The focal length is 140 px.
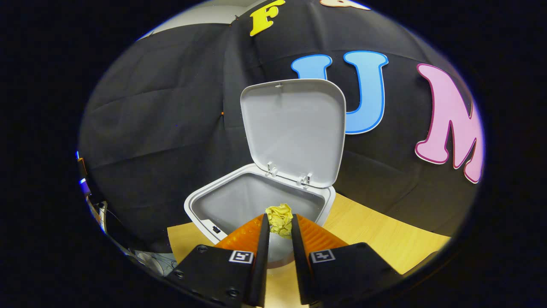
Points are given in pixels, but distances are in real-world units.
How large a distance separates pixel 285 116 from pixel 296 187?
144 mm

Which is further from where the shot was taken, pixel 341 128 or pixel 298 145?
pixel 298 145

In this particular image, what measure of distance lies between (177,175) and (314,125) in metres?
0.782

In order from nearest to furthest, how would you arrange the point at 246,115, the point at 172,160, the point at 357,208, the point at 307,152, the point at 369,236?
the point at 307,152 < the point at 246,115 < the point at 369,236 < the point at 357,208 < the point at 172,160

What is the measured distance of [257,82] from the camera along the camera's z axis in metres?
0.586

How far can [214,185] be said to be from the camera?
0.777 feet

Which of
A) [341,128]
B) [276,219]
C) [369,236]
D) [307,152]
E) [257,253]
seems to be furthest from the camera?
[369,236]

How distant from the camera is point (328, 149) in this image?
0.201m

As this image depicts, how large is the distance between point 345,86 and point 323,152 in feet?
0.921

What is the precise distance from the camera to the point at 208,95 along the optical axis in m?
0.531

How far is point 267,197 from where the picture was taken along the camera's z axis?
0.321m

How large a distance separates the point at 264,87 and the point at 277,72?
359 mm

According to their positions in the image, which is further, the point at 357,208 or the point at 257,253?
the point at 357,208

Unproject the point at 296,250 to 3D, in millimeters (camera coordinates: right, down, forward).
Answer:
(14, 71, 72)

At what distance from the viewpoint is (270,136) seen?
26.2cm

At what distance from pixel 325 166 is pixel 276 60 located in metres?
0.523

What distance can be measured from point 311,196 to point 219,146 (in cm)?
55.0

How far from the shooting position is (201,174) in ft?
2.210

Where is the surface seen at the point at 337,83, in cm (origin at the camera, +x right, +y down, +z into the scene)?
(18.6, -25.9, 32.6)

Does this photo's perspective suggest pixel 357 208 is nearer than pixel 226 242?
No

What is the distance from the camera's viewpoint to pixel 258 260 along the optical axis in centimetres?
6.1

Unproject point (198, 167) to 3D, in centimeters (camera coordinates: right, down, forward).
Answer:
(-42.7, 5.7, 65.8)

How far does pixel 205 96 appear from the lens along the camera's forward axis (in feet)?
1.708
